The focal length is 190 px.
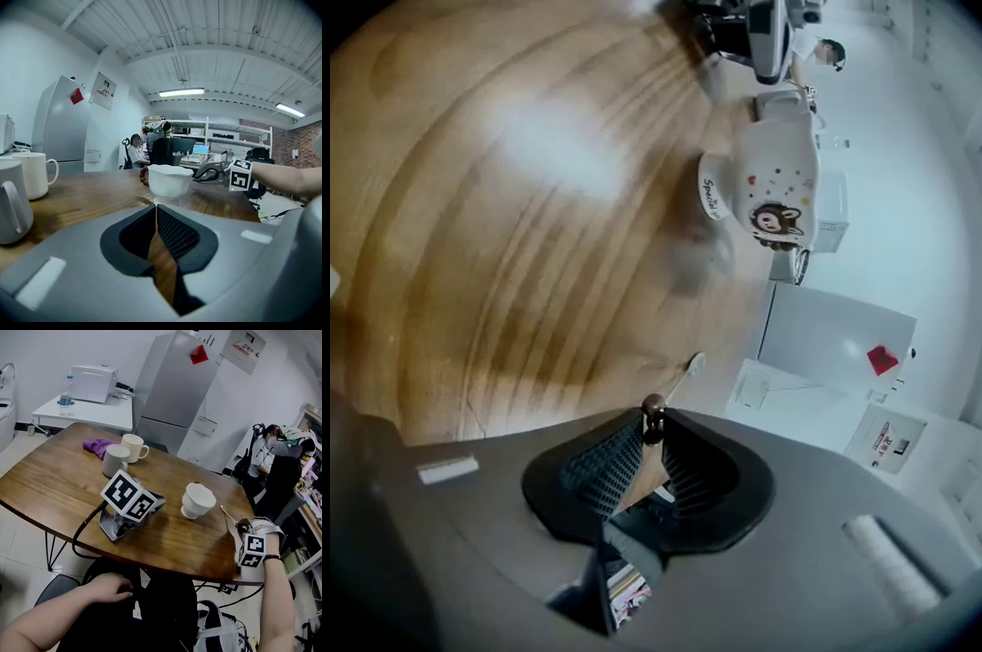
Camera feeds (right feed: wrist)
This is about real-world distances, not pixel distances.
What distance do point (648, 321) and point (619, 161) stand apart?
102mm

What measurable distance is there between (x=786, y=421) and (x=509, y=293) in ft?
6.026

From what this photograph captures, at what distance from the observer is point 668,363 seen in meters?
0.172

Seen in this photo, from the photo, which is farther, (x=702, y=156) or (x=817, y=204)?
(x=702, y=156)

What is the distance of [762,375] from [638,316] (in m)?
1.596

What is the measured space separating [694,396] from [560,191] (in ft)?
0.836

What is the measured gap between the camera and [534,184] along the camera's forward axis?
0.059m

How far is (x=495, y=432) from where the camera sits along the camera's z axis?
7.3 cm

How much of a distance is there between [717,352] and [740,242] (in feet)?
0.518

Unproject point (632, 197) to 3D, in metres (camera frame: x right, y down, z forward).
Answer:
(-0.014, -0.073, 0.097)

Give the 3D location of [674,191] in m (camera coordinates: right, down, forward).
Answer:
(0.013, -0.094, 0.118)

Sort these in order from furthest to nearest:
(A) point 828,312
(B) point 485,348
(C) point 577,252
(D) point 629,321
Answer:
(A) point 828,312
(D) point 629,321
(C) point 577,252
(B) point 485,348

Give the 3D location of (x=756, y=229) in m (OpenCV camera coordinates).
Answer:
(0.076, -0.073, 0.127)

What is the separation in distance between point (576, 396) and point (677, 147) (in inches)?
7.13

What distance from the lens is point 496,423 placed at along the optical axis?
2.88 inches

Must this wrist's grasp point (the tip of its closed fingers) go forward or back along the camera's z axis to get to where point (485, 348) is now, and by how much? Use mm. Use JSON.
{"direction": "back", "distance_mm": 44}

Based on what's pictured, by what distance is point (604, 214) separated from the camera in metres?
0.088

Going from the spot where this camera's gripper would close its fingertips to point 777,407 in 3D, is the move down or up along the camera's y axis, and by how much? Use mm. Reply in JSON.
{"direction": "down", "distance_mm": 608}

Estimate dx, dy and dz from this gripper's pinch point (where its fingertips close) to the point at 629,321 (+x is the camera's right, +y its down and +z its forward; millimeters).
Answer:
(-11, -53, 15)

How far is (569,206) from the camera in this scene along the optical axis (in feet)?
0.243

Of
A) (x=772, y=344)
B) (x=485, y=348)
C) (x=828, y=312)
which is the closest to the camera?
(x=485, y=348)

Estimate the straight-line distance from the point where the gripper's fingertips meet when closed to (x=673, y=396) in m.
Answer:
0.098

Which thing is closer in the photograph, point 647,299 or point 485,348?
point 485,348

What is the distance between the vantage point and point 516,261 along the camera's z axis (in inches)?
2.59

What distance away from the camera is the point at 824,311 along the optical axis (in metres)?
0.859

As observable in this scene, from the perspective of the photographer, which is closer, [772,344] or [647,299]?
[647,299]

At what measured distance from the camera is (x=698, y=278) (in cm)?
17.5
